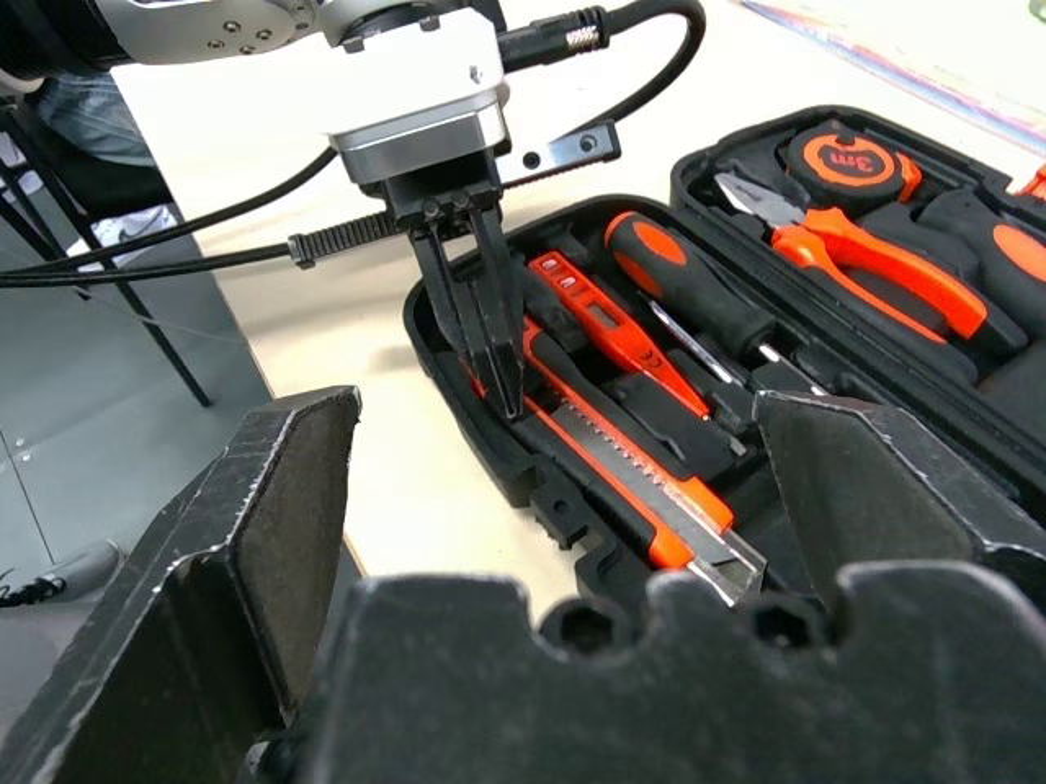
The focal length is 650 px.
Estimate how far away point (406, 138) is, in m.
0.175
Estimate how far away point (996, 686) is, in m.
0.043
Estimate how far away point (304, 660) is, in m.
0.071
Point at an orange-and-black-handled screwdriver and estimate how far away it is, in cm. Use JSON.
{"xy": [844, 170], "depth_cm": 31.5}
